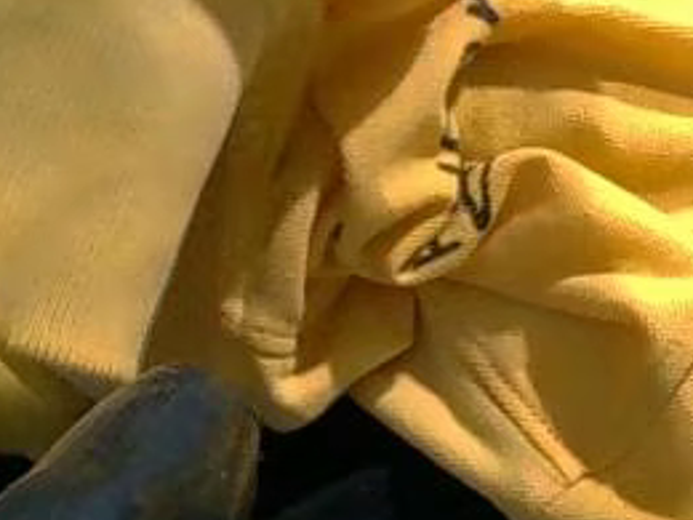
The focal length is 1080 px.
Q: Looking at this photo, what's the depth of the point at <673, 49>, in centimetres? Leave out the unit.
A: 22.4
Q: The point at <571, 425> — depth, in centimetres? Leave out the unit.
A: 21.5
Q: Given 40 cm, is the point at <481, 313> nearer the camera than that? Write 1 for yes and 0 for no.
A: 1
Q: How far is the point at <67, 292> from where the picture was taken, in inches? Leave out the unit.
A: 5.9
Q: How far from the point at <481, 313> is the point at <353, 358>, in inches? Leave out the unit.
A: 1.1
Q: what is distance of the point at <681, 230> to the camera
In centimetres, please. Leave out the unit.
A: 21.1
